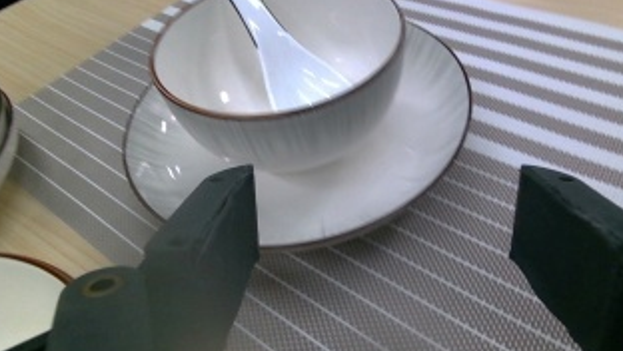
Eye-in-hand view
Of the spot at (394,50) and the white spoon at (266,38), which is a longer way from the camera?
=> The white spoon at (266,38).
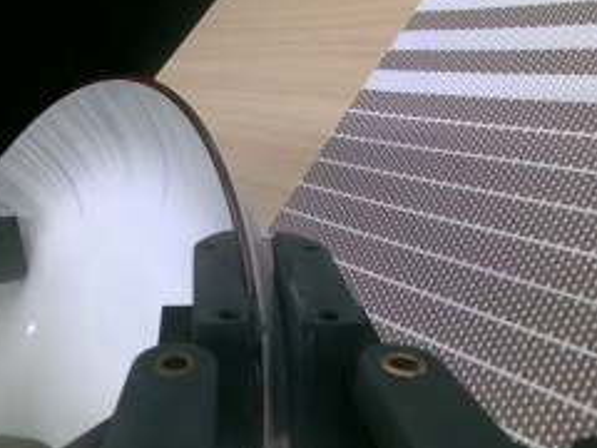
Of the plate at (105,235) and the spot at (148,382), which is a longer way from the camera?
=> The plate at (105,235).
